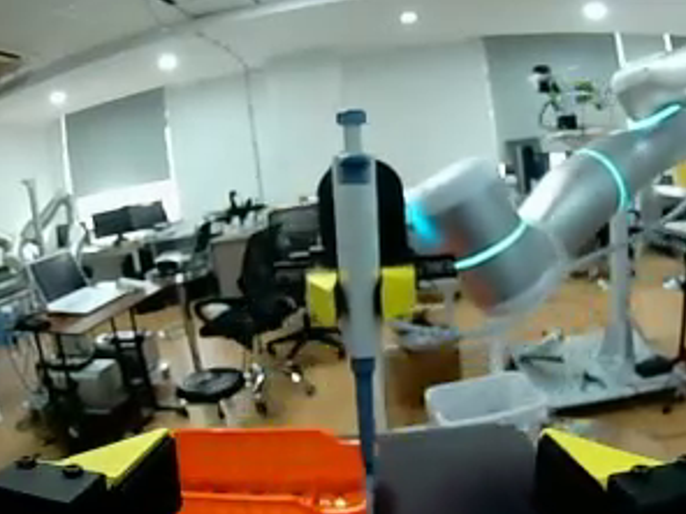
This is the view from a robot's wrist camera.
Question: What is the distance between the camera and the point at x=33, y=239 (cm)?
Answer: Roughly 282.0 centimeters

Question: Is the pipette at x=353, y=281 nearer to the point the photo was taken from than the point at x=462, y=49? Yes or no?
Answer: Yes

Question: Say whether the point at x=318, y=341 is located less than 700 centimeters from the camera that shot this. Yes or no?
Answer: Yes

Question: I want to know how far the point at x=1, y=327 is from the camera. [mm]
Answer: Roughly 4065 millimeters

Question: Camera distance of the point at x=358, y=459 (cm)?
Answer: Roughly 60.6 centimeters

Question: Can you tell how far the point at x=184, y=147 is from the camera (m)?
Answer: Roughly 5.389 meters

